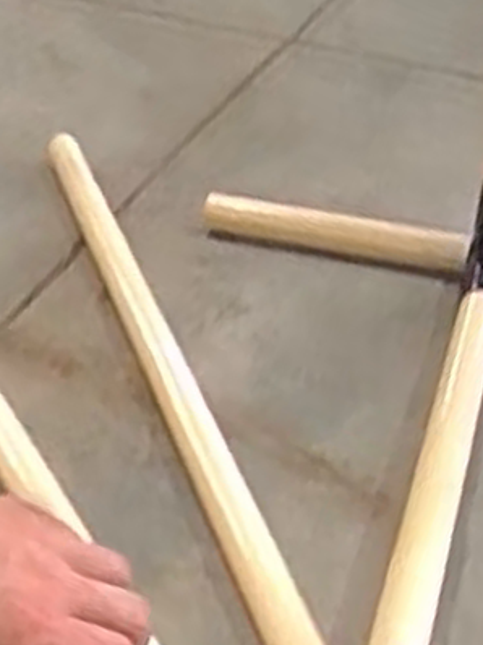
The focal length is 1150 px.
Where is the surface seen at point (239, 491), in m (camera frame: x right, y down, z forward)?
(-0.002, 0.096, 0.658)

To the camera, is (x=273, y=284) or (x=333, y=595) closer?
(x=333, y=595)

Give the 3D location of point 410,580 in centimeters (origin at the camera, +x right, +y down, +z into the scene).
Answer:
(8.5, 13.1, 59.4)

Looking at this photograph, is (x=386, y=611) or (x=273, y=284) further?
(x=273, y=284)

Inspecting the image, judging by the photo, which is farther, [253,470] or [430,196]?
[430,196]

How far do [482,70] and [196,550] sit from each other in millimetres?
701

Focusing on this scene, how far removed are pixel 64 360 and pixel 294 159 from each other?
1.110 ft

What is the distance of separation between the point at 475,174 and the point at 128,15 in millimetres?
485

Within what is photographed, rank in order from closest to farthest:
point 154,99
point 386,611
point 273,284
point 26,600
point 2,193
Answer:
1. point 26,600
2. point 386,611
3. point 273,284
4. point 2,193
5. point 154,99

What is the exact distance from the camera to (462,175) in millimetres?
982

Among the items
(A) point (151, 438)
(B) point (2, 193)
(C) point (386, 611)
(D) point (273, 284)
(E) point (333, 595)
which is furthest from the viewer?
(B) point (2, 193)

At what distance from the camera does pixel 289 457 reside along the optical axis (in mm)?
719

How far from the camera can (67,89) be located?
1120 millimetres

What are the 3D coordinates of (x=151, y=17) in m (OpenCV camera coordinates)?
(-0.100, -0.338, 1.272)

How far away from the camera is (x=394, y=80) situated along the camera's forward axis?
1.156 m

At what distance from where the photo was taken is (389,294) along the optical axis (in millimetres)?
850

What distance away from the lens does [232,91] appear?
1128mm

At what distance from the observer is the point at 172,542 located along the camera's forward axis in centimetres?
64.9

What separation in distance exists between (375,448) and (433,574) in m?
0.124

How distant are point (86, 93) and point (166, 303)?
0.367 meters

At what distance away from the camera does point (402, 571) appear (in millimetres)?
599

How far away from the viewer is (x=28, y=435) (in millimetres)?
694

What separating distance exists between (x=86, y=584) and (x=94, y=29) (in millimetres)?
850
